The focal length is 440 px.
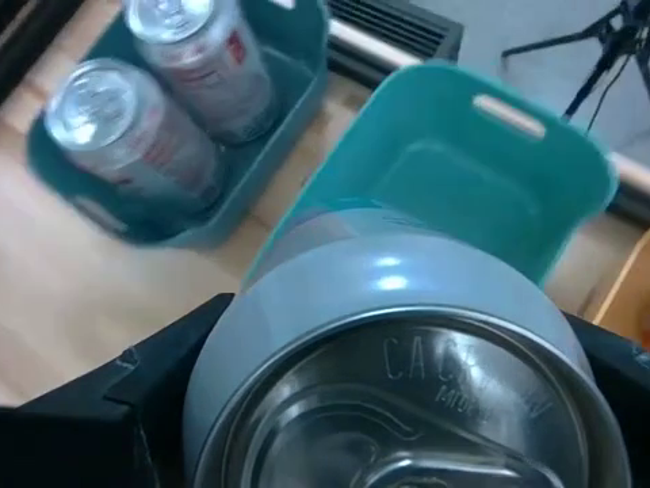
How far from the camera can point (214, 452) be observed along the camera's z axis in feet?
0.21

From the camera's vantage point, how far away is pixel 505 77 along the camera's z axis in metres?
1.20

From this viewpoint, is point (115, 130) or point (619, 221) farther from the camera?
point (619, 221)

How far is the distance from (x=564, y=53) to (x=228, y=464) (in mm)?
1412

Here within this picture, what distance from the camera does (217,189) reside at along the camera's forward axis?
0.33 meters

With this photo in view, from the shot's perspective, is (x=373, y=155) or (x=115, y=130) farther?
(x=373, y=155)

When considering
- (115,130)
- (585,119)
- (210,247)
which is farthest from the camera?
(585,119)

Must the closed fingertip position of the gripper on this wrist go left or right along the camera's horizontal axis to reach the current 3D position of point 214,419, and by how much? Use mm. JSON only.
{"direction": "left", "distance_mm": 29}

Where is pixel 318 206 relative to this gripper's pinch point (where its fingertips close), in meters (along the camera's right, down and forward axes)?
(-0.017, -0.041, 0.167)

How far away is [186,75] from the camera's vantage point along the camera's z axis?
0.863 ft

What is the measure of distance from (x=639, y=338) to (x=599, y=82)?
0.77m

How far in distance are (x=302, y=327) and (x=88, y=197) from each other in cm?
29.1

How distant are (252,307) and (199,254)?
290mm

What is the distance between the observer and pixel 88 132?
0.791 feet

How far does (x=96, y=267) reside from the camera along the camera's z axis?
36.1 centimetres

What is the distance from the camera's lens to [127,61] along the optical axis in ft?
1.10

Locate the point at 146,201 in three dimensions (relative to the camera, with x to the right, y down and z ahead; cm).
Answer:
(-11.8, -2.8, 29.5)

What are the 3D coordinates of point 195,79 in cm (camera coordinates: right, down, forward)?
(-7.8, -9.9, 26.8)

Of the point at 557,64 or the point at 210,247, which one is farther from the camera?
the point at 557,64

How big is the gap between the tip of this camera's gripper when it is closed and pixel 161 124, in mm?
202

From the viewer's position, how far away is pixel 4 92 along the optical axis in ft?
1.36

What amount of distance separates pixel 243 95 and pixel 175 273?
0.481 feet

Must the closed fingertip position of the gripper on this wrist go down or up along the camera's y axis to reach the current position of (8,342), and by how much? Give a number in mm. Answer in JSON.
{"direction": "down", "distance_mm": 61}

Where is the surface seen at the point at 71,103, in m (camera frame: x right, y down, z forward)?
(-0.139, -0.077, 0.244)

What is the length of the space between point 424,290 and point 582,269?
284 mm

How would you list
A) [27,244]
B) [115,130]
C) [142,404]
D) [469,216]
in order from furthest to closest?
1. [27,244]
2. [469,216]
3. [115,130]
4. [142,404]

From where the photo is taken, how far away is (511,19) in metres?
1.24
